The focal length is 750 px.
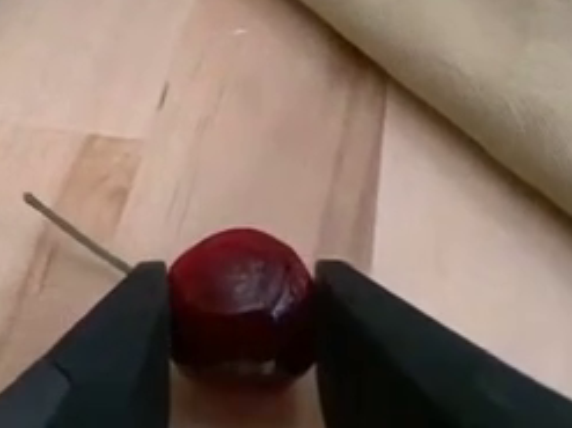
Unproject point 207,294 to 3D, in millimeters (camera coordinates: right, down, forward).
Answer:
(-10, 10, 98)

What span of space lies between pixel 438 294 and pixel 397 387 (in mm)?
50

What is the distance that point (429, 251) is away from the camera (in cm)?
13.0

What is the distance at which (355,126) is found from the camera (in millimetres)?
147

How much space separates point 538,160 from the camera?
5.30 inches

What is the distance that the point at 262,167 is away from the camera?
14.0cm

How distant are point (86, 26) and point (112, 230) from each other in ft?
0.194

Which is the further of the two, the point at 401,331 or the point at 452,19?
the point at 452,19

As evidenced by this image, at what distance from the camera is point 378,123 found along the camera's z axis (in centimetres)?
14.8

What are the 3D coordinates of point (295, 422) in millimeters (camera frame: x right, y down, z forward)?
(1, 30, 110)

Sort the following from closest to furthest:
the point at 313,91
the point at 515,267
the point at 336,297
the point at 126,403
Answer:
the point at 126,403 < the point at 336,297 < the point at 515,267 < the point at 313,91

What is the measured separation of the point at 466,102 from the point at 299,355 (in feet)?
0.211

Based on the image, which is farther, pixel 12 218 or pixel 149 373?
pixel 12 218

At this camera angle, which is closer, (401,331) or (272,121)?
(401,331)

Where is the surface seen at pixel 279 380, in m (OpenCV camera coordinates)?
(-0.001, 0.023, 0.105)

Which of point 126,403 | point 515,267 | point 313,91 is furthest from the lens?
point 313,91

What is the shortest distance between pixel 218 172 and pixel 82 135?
0.095 feet

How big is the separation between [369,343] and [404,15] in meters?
0.091

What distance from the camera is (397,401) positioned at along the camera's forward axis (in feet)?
0.250

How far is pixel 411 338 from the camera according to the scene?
8.3cm

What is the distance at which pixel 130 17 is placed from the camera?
167 millimetres

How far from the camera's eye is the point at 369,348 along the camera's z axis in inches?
3.25

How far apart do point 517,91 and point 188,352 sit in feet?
0.266
